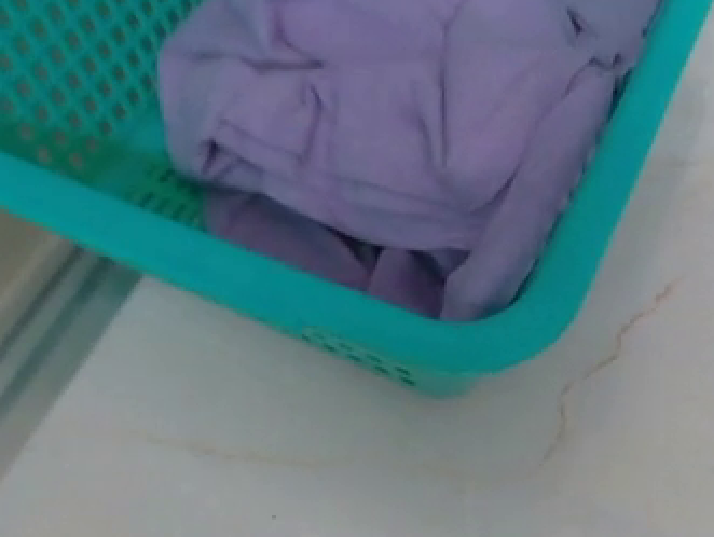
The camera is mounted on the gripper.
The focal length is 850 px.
Pixel (5,346) is how far from the camera (centimeters)? Digits only.

35.7

How far does the camera sit from pixel (428,410) (centimeters)? Digits only.

31.1

Can you measure pixel (294,231) to pixel (115,341) (centimeters)? Digits only.

8.4

Would you say pixel (546,361) lies more than 42 cm from where the camera is? True or false?

false

In this picture, how far from the camera is pixel (643,246) (centimeters)? Digits only.

34.0

Camera distance of pixel (115,341) (centimeters)? Digits only.

34.2

Give me the range from the camera to pixel (551,359). Answer in centimeters. Digits only.

31.7

Could you estimate how far pixel (294,231) is from the camera (centimeters)? Digits only.

36.0

